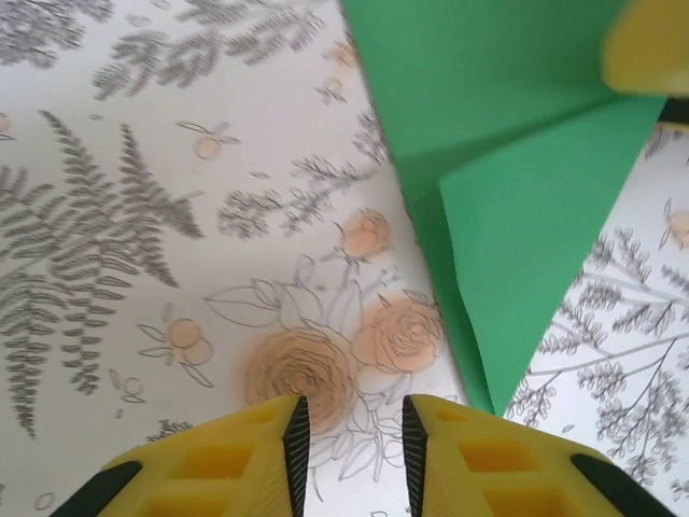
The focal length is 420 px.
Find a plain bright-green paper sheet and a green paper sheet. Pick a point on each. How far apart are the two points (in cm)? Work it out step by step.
Plain bright-green paper sheet: pixel (512, 144), depth ≈ 15.6 cm
Green paper sheet: pixel (467, 75), depth ≈ 16.2 cm
Difference in the image plane ≈ 3.2 cm
Depth difference = 16.2 - 15.6 = 0.6 cm
Total distance = √(difference in the image plane² + depth difference²) = √(3.2² + 0.6²) = 3.3 cm
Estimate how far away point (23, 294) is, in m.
0.143
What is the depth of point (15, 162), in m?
0.146
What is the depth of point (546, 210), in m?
0.152
